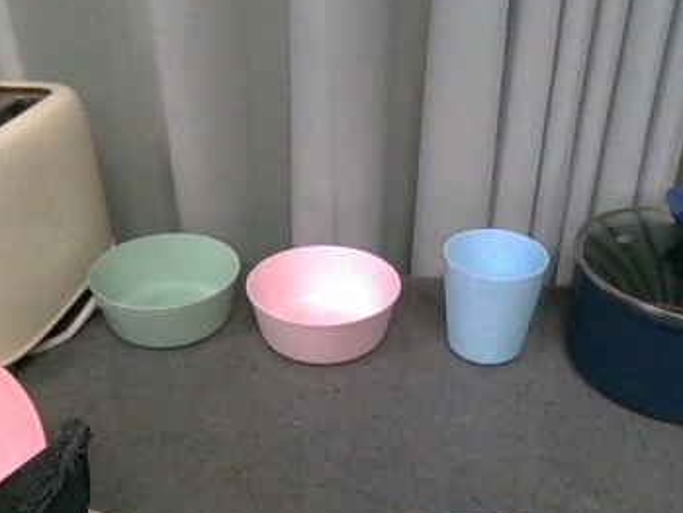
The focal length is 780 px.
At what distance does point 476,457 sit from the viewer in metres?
0.49

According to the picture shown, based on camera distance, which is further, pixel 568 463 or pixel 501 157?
pixel 501 157

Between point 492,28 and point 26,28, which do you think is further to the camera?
point 26,28

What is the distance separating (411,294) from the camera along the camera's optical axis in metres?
0.66

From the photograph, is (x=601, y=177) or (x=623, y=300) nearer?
(x=623, y=300)

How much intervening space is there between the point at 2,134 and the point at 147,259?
0.17 meters

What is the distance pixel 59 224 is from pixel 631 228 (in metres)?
0.43

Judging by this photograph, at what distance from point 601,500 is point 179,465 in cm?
25.9

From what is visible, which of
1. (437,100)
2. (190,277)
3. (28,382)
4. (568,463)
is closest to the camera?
(568,463)

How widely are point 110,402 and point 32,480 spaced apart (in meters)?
0.48

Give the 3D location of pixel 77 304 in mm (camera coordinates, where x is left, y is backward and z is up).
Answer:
(215, -633, -39)

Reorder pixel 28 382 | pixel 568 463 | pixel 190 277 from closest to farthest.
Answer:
pixel 568 463 → pixel 28 382 → pixel 190 277

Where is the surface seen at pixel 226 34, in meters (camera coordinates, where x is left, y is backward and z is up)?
(0.091, -0.620, 0.175)

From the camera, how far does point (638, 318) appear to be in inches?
19.78

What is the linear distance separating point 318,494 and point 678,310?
0.25m

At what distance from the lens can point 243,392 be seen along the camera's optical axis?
1.792 ft

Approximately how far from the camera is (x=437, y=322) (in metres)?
0.63

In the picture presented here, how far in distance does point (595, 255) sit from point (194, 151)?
334 mm

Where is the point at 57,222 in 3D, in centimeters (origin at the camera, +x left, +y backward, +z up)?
(21.6, -59.4, 2.6)

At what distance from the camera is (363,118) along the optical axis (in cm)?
62.7

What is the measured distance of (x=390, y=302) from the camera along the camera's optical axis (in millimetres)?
575

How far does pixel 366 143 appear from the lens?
640 millimetres

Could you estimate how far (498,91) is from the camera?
0.59 meters
